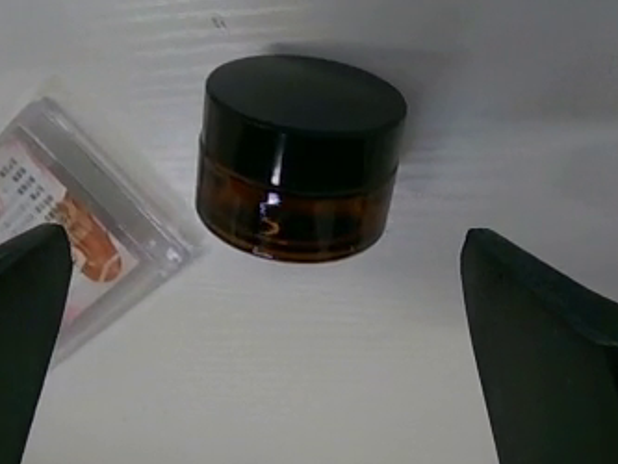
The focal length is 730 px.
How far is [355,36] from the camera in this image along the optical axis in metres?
0.173

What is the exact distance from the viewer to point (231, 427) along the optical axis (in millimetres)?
251

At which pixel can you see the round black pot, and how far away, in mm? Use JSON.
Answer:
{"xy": [301, 158], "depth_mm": 145}

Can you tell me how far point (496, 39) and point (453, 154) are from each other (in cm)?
3.1

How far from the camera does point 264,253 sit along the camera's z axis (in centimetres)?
15.8

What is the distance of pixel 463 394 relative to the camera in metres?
0.220

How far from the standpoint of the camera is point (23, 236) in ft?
0.439

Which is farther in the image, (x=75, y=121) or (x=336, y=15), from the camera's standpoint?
(x=75, y=121)

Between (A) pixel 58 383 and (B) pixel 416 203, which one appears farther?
(A) pixel 58 383

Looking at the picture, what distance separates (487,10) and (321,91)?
0.043m

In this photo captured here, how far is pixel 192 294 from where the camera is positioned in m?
0.226

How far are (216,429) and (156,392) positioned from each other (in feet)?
0.077

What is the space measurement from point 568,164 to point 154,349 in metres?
0.141

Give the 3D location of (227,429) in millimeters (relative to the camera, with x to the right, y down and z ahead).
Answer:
(-28, 66, 252)

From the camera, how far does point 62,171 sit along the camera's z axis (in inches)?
7.97

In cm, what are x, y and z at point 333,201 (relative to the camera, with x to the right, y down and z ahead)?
(0.5, -0.7, 15.1)

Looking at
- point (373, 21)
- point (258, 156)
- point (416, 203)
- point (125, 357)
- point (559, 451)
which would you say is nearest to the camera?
point (559, 451)

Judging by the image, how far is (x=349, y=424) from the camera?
237 mm
